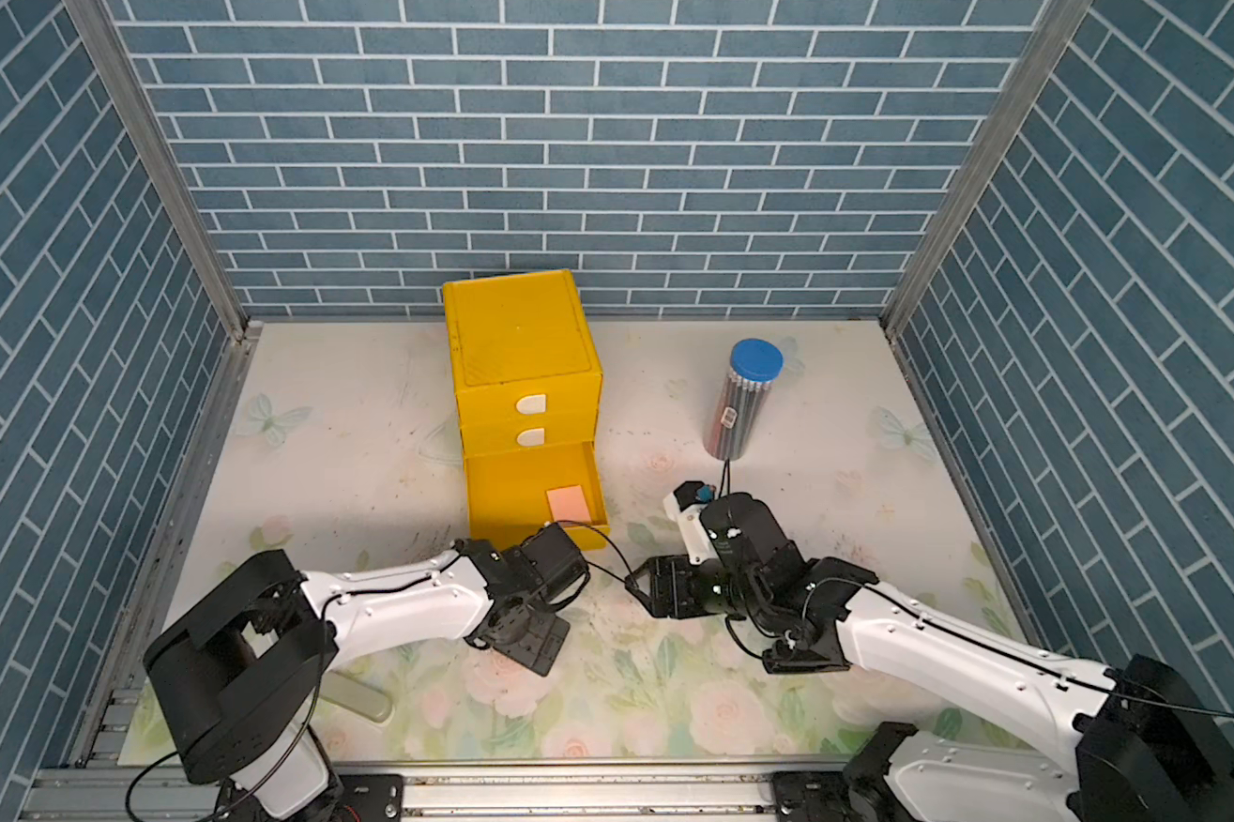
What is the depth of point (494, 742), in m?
0.80
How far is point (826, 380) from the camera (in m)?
1.18
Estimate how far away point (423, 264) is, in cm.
118.1
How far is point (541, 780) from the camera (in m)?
0.79
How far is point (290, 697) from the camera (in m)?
0.45
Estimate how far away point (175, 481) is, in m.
1.08
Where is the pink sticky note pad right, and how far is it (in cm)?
(570, 502), 98.4 cm
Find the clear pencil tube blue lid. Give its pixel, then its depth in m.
(755, 362), 0.919 m
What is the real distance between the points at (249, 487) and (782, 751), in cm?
81.8
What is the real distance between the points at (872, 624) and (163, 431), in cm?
97.6
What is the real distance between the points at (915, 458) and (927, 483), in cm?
5.6
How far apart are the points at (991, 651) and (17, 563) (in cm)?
92.8
